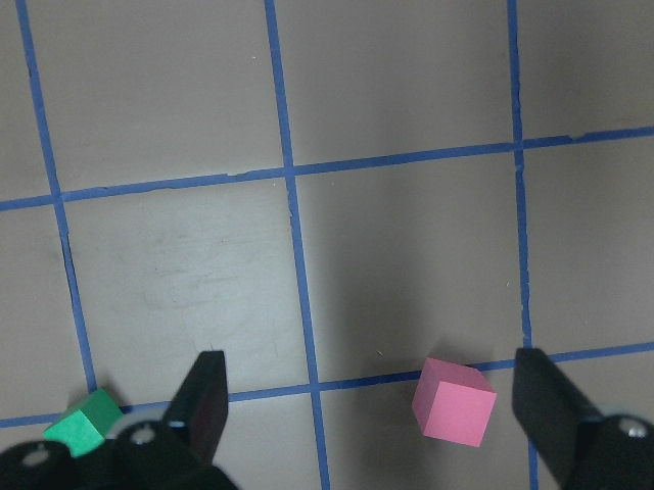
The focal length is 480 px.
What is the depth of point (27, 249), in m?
0.495
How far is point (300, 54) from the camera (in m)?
0.477
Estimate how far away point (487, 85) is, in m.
0.488
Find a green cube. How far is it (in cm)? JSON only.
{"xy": [88, 420], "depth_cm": 47.4}
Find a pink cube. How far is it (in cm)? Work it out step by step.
Position in the image: (455, 401)
Endpoints: (414, 393), (490, 412)
Span in the image = √((490 − 414)² + (412 − 393)²) = 78 px
Physical span ≈ 8.2 cm
Depth = focal length × physical span / span in the image = 480 × 8.2 / 78 = 50.5 cm
